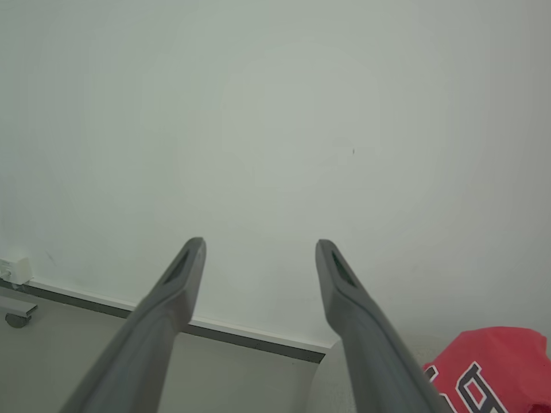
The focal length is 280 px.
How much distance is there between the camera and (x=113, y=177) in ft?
2.391

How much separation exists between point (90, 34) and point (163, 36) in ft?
0.602

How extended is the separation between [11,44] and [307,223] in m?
0.861

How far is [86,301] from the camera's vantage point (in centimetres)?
87.8

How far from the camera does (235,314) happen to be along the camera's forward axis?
2.588 ft

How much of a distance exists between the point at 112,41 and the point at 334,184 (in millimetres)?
585

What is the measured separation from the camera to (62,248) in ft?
2.755

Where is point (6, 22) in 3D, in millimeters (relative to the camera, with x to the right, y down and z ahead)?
(-660, -454, 656)

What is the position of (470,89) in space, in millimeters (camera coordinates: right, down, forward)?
(352, -212, 528)

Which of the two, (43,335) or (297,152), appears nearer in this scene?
(297,152)

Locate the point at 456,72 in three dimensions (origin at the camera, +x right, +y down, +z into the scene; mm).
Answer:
(325, -240, 526)

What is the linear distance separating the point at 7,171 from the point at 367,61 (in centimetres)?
101.8

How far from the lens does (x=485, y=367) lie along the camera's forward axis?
22.9 cm

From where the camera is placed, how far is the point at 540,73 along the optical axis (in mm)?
499

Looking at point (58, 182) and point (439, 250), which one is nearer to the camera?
point (439, 250)

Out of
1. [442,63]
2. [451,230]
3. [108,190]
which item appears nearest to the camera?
[442,63]

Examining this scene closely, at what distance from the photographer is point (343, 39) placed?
54.7cm

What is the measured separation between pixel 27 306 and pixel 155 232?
47.6cm

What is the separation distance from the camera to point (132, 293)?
837 mm

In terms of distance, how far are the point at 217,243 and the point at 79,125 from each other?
1.519 ft

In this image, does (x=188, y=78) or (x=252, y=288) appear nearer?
(x=188, y=78)

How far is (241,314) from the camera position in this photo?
30.86 inches

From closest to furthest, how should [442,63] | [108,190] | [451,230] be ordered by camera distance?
[442,63], [451,230], [108,190]
